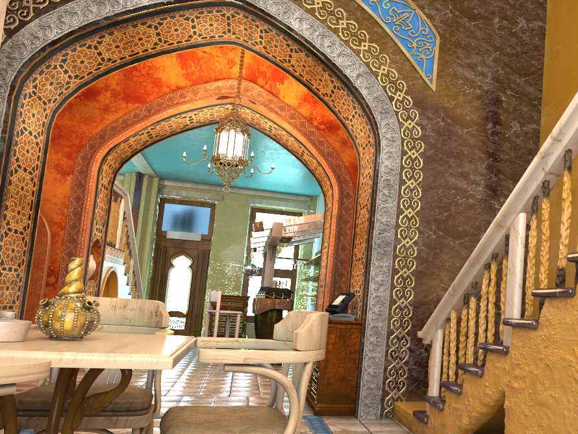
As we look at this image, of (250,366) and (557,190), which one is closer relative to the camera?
(250,366)

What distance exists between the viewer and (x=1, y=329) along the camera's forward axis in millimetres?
2290

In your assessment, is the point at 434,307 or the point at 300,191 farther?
the point at 300,191

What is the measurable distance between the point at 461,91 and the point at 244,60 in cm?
401

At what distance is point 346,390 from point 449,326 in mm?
1735

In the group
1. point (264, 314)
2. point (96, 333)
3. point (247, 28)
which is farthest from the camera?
point (264, 314)

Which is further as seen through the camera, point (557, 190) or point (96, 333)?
point (557, 190)

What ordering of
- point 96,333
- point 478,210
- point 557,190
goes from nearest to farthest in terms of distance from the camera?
point 96,333, point 557,190, point 478,210

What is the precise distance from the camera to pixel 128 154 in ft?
33.4

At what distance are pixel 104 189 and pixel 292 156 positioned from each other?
4381 mm

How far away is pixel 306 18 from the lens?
6.34 meters

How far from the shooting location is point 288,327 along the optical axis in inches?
116

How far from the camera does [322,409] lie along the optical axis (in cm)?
594

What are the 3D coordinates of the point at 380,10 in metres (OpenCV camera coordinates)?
(1.02, -2.41, 6.54)

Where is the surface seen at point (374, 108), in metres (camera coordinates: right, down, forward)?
(0.93, -1.22, 6.28)

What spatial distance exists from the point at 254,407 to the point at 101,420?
0.75 meters

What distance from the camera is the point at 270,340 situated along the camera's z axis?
2968 mm

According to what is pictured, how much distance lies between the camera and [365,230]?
6.48 metres

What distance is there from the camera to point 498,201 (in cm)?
634

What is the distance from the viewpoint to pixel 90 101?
9.38 meters

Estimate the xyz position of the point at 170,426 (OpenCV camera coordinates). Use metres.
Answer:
(-0.47, 0.87, 2.42)

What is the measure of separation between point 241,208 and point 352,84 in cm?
1106

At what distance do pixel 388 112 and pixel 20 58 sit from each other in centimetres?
358
